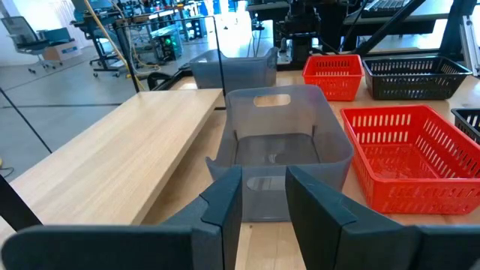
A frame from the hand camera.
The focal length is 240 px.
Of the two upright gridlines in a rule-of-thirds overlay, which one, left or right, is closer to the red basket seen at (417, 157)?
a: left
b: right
b

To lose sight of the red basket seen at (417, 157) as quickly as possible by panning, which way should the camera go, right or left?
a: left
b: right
a

